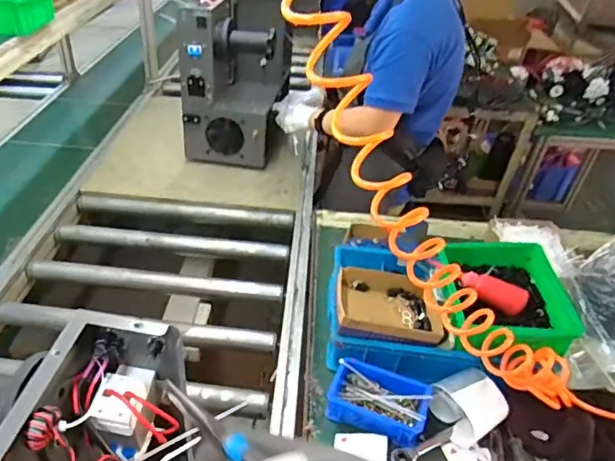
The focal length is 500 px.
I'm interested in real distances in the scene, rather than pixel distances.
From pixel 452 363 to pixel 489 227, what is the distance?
0.528 meters

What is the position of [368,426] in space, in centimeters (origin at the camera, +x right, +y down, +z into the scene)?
(9.6, 31.1, 78.0)

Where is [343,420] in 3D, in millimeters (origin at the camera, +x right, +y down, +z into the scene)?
(57, 308, 793)

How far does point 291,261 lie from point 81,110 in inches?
45.74

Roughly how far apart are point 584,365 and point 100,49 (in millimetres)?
2299

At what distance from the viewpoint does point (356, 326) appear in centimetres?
84.6

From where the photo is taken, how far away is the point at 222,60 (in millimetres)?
1384

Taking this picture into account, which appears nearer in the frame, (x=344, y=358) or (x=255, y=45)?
(x=344, y=358)

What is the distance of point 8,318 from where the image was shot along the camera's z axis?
97.0cm

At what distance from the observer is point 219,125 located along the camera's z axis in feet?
4.820

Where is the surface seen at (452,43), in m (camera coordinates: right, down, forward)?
(0.337, -0.442, 1.344)

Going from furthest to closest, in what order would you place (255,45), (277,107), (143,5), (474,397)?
(143,5) → (277,107) → (255,45) → (474,397)

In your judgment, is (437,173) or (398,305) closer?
(398,305)

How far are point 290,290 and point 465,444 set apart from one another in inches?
18.35

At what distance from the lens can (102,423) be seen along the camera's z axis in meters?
0.371

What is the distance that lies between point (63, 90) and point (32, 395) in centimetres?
194.2

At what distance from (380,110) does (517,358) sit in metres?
0.712

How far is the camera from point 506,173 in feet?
7.379

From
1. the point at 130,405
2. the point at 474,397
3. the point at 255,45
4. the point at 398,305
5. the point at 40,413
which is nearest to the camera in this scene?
the point at 40,413

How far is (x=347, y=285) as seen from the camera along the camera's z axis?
3.117ft

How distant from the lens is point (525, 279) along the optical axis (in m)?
1.017

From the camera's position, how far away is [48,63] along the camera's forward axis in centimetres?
192.7

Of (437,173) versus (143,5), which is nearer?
(437,173)
